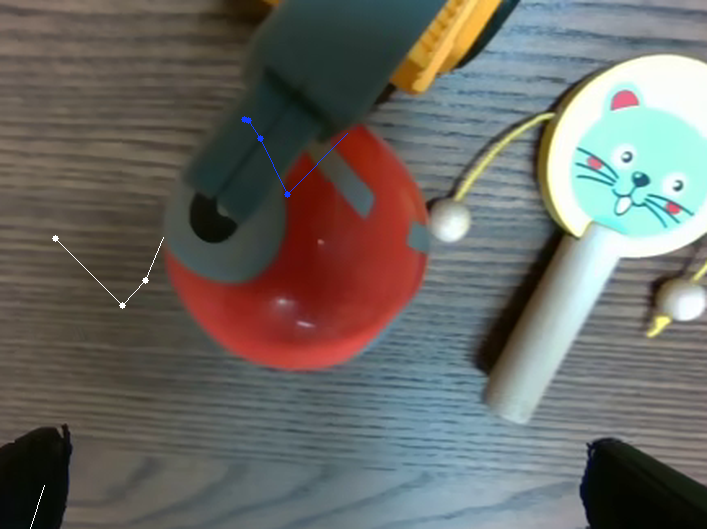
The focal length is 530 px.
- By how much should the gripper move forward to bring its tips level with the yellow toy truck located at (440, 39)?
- Estimated 2.9 cm.
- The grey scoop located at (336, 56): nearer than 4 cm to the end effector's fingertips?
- Nope
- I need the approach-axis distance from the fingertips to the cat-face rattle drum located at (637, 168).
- 5.9 cm or so.
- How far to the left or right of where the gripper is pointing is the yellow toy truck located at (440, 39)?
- Estimate: 2.0 cm right.
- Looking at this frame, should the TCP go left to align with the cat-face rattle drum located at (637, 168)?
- Nope
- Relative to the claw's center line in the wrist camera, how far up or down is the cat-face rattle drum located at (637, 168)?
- That's 3.7 cm up, gripper frame.
